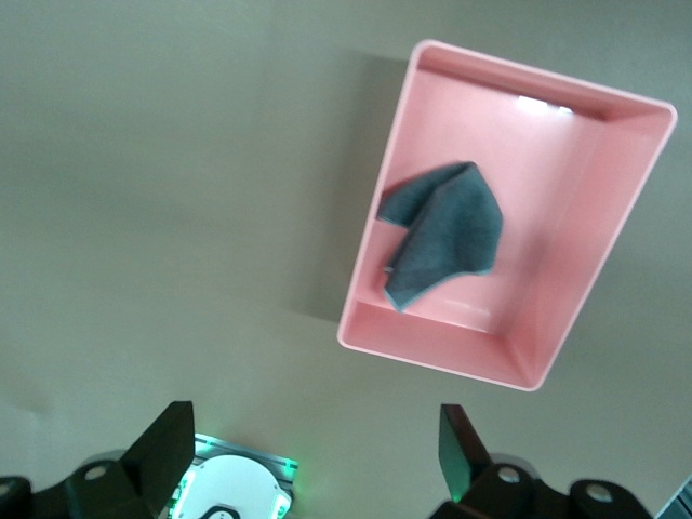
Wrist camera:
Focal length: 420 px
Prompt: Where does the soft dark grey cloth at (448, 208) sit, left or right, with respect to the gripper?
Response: I'm going with right.

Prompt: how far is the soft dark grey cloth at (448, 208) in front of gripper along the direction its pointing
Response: I'd say 32.7 centimeters.

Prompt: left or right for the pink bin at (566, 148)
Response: Right!

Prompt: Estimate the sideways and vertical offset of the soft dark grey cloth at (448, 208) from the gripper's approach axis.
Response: It's 12.8 centimeters right and 8.3 centimeters up.

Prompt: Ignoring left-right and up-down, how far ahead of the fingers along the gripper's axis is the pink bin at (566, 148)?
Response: 32.6 centimeters more.

